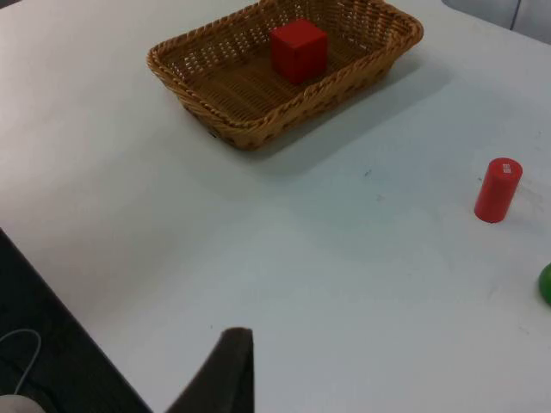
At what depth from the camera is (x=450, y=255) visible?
48.2 centimetres

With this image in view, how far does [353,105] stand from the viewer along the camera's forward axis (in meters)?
0.635

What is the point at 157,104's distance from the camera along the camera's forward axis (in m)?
0.651

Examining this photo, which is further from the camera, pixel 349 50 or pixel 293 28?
pixel 349 50

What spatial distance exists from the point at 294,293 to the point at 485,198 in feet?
0.653

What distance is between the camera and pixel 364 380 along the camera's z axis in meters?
0.406

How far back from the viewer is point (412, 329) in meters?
0.433

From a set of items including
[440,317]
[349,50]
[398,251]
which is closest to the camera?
[440,317]

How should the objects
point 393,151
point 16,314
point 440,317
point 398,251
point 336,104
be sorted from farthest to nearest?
point 16,314 > point 336,104 > point 393,151 > point 398,251 > point 440,317

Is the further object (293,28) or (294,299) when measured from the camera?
(293,28)

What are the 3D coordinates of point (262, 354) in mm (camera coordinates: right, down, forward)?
(-10, 107, 423)

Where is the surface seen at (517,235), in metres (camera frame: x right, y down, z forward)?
(0.227, 0.013, 0.495)

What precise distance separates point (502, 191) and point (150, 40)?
524 mm

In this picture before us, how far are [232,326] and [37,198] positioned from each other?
0.263 metres

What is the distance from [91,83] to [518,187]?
0.527 metres

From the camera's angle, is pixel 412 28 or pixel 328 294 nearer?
pixel 328 294

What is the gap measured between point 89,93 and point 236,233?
1.014ft

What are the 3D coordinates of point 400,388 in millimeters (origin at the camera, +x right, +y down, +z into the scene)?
(96, 127, 401)

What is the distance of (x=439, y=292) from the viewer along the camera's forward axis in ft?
1.497

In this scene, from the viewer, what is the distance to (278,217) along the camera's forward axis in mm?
521

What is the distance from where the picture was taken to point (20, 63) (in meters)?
0.723

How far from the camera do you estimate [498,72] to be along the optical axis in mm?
669

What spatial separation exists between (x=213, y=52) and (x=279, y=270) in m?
0.315
